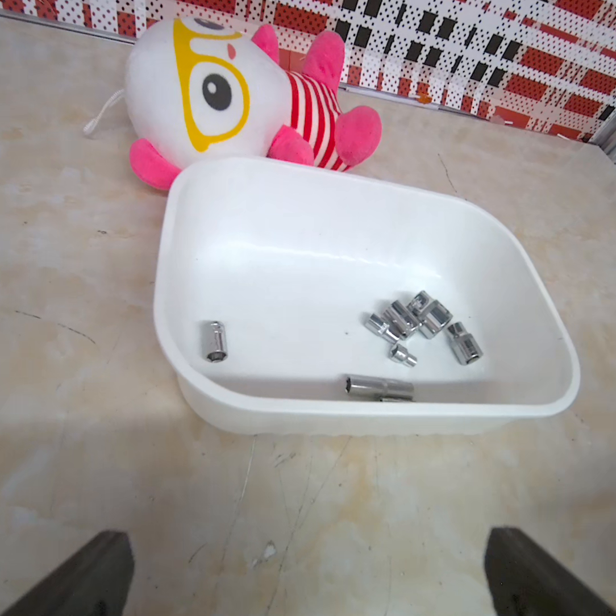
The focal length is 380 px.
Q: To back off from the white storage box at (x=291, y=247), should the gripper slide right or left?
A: right
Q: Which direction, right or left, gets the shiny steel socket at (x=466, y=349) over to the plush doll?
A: left
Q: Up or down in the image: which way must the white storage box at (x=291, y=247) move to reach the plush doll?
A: up
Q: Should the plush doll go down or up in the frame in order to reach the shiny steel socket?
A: down
